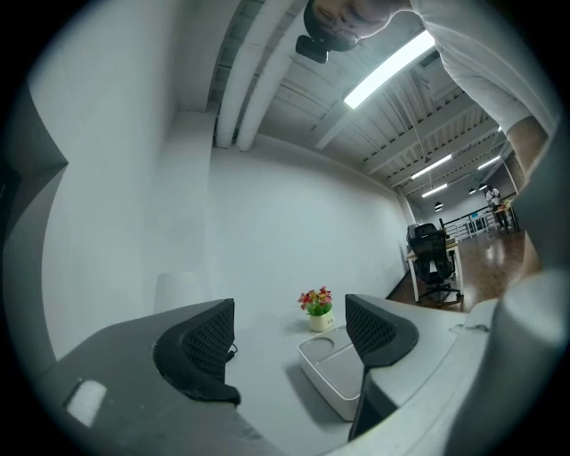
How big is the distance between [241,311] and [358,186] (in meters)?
2.781

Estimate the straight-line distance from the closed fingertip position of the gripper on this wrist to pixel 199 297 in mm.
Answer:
476

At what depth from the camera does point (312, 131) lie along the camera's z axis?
6.160 feet

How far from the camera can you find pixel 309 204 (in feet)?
5.234

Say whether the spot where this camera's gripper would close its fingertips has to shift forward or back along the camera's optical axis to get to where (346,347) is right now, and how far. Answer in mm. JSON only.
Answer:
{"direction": "forward", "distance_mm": 164}

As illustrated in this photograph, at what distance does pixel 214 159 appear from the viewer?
1.152 m

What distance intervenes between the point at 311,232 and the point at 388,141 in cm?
272.1

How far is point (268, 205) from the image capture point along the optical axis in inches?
51.47

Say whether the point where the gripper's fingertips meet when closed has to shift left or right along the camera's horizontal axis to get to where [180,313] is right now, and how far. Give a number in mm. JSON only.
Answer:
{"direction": "left", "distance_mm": 65}

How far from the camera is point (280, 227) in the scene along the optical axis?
4.283 ft

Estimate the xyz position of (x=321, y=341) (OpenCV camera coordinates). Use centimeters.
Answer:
(10.5, 34.8, 33.5)

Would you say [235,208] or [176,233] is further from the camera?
[235,208]

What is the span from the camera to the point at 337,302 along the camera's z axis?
4.523 ft

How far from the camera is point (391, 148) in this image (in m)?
2.172

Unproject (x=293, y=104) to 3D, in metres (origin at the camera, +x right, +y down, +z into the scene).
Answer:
(0.075, -1.630, 1.394)

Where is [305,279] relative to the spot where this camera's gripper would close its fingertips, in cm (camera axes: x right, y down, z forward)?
(16.2, 44.5, 115.7)

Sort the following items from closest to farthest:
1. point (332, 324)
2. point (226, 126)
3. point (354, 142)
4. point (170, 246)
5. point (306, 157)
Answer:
point (332, 324)
point (170, 246)
point (226, 126)
point (306, 157)
point (354, 142)

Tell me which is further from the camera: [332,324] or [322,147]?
[322,147]

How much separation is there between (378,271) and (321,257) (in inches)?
53.55

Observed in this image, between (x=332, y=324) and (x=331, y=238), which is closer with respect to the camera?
(x=332, y=324)

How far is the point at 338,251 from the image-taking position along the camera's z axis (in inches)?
63.80

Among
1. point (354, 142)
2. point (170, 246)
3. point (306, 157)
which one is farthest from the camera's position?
point (354, 142)

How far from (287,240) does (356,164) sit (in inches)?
101.17

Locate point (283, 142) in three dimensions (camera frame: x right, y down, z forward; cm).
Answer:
(-5.4, -114.6, 159.9)

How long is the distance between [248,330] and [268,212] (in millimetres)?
982

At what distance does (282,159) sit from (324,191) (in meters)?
0.718

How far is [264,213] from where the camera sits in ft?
4.145
